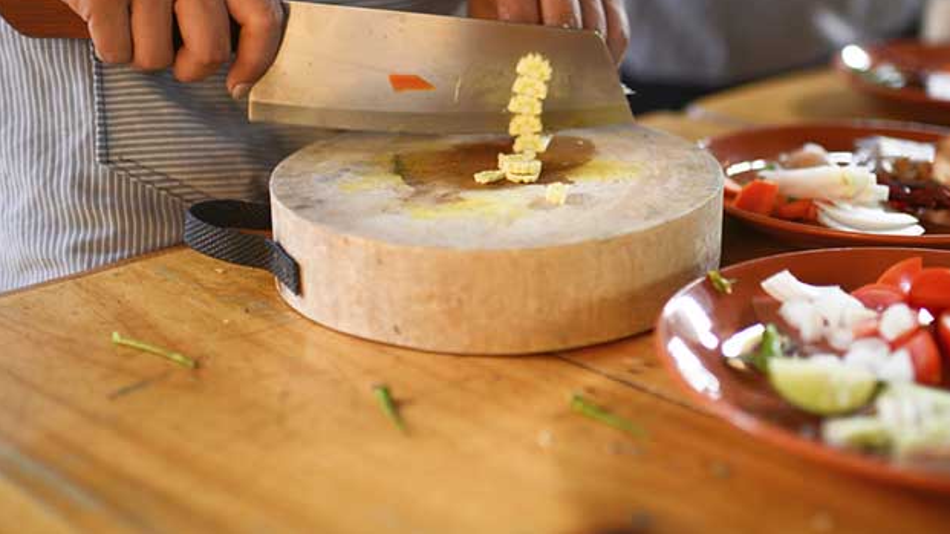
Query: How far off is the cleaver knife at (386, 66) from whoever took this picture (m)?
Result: The camera is 1.007 m from the cleaver knife at (386, 66).
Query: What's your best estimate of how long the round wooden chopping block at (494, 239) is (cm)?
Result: Looks like 21.0 cm.
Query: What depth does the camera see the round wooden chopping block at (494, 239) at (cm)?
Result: Maybe 89.7 cm.
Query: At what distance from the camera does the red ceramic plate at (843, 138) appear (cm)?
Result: It's roughly 120.4 cm from the lens.
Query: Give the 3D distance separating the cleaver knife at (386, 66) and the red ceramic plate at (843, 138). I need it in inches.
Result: roughly 13.3 in
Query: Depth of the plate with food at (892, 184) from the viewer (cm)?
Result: It's roughly 108.8 cm from the lens.
